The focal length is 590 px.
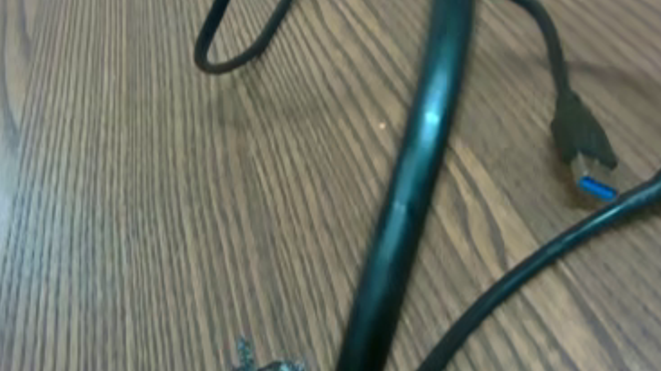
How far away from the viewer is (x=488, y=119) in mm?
211

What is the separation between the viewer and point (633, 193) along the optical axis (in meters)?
0.17

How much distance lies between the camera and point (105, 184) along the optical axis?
216 mm

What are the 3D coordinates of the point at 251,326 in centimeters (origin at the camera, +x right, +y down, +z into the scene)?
(-2.2, 4.0, 16.5)

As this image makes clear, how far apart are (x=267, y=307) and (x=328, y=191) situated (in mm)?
47

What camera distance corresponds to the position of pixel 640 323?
0.15m

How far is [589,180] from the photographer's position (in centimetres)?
17.7

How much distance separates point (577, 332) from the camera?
0.495ft

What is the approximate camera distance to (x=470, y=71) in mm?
231

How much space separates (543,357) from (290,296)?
0.230 feet

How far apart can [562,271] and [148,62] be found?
0.20 m

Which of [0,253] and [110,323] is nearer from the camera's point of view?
[110,323]

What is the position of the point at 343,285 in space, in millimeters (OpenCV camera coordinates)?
(4, 29, 170)

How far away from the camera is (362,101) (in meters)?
0.23

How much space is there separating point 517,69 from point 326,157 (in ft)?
0.28

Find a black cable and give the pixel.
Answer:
(425, 96)

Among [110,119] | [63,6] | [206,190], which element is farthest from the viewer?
[63,6]

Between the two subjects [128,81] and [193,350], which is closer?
[193,350]
